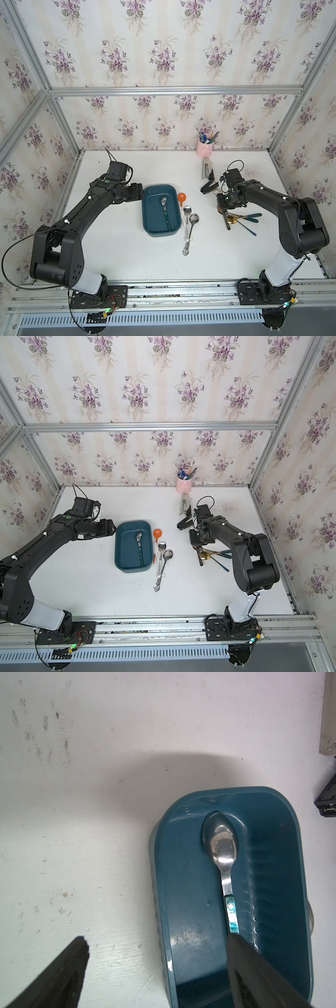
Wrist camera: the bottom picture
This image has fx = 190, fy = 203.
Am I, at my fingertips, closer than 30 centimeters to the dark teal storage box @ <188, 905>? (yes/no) Yes
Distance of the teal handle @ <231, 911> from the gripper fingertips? Roughly 17.1 centimeters
